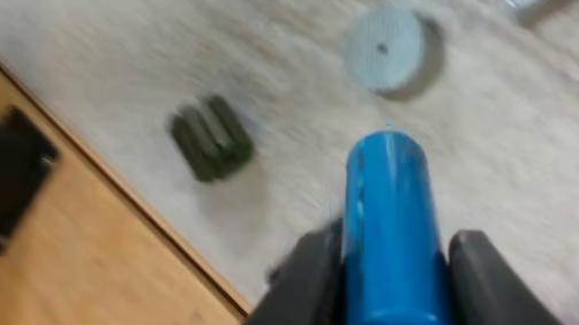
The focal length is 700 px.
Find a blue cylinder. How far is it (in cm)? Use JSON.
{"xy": [397, 288], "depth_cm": 9.0}
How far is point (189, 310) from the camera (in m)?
0.434
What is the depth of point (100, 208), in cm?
48.9
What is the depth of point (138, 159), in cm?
48.3
